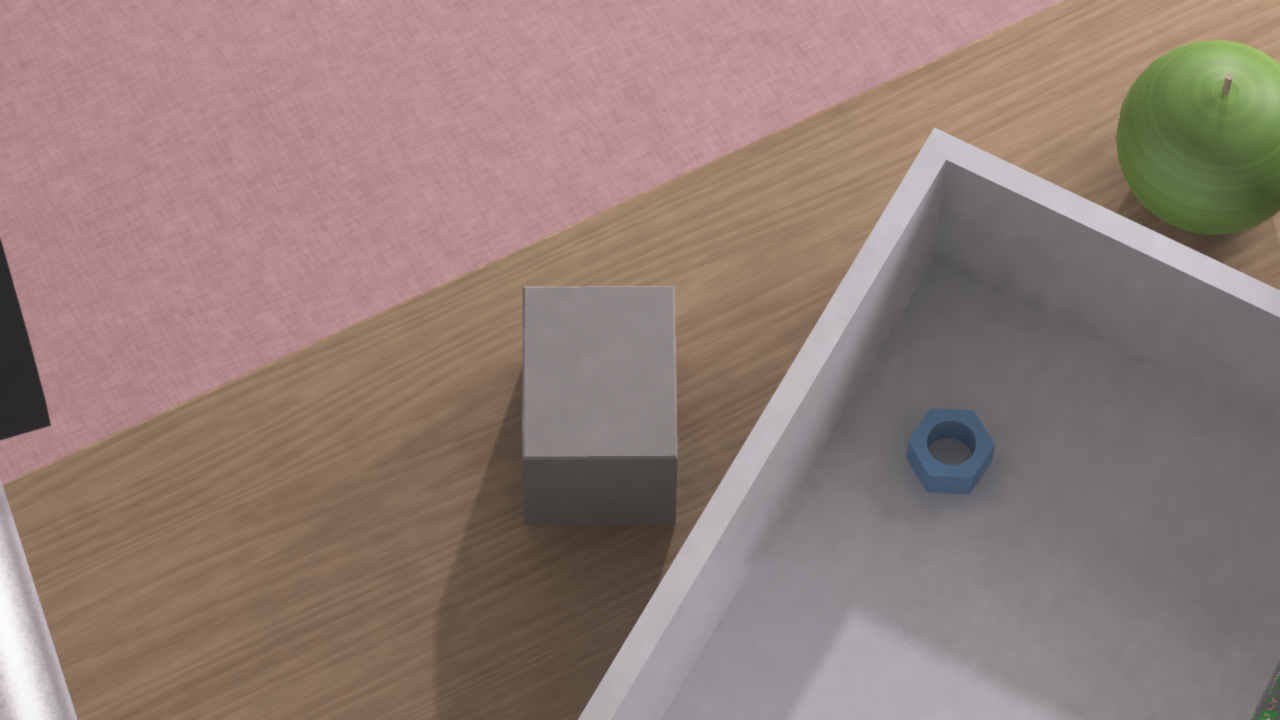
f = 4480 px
depth at the nut at x=956, y=429 (metres):
1.54
less depth (the point at x=765, y=550 vs the point at x=531, y=57):
point at x=765, y=550
the box at x=599, y=405 z-depth (metres):
1.49
point-to-point distance the nut at x=956, y=429–the box at x=599, y=405 (metres):
0.13
